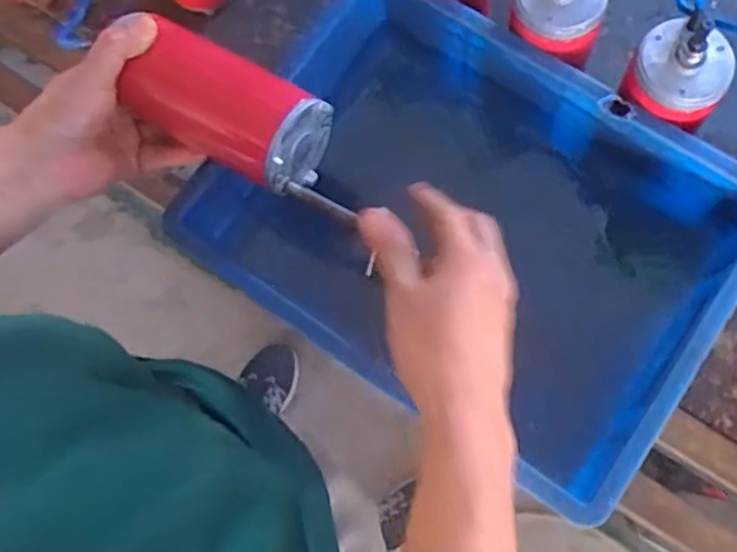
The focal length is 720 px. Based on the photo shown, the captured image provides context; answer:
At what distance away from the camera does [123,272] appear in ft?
4.944

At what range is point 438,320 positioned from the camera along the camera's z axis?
418 millimetres

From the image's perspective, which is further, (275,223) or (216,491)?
(275,223)

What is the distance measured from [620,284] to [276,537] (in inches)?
18.85

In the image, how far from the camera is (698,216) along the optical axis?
0.604 m

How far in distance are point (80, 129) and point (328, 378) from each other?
0.965 m

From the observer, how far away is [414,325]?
0.429 m

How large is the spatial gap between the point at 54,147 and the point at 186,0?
0.277 meters

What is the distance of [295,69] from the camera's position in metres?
0.605

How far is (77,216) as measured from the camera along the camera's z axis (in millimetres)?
1513

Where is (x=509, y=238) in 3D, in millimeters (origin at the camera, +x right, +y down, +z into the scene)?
(156, -41, 784)

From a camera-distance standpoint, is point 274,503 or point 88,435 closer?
point 88,435

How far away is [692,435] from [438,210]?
0.340 metres

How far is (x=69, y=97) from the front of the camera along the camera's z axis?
51.0cm

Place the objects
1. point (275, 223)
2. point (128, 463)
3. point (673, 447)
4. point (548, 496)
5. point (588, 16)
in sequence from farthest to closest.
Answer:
1. point (275, 223)
2. point (673, 447)
3. point (588, 16)
4. point (548, 496)
5. point (128, 463)

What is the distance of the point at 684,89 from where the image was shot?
1.712 ft

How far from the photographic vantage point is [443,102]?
707 millimetres

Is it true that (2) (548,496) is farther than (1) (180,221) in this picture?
No

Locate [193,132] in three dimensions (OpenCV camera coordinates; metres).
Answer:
(-0.128, -0.107, 0.548)

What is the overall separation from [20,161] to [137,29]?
4.72 inches

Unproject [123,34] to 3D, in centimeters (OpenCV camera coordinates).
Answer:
(-16.8, -16.7, 51.4)

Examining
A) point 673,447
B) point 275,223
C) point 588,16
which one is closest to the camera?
point 588,16

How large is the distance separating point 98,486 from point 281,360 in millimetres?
1150
